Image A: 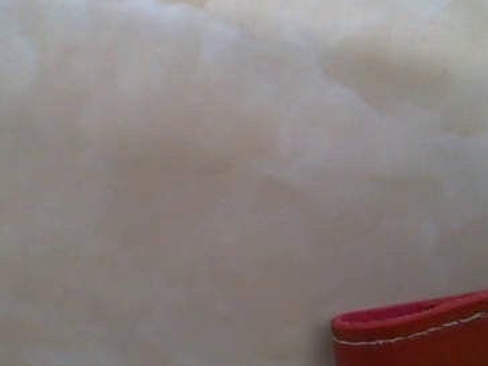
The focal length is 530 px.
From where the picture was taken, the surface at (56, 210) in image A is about nine centimetres away.
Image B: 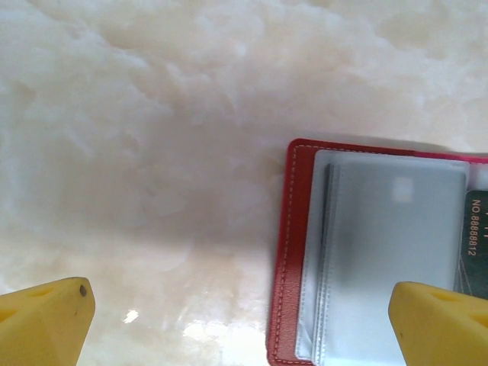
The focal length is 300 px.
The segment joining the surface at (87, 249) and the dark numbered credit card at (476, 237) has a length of eighteen centimetres.
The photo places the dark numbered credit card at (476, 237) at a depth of thirteen centimetres.
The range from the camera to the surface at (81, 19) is fourteen centimetres.
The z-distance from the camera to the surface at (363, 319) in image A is ten centimetres.
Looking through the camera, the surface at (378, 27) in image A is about ten centimetres away.
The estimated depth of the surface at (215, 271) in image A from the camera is ten centimetres.
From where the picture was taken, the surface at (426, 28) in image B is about fourteen centimetres away.
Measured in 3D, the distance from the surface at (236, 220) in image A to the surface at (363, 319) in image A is three centimetres.
